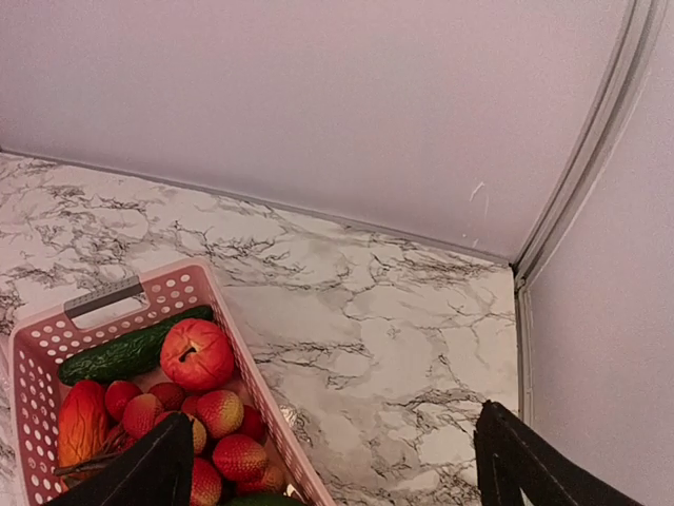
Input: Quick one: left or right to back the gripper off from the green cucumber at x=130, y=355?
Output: Right
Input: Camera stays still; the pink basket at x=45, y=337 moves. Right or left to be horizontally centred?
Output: Right
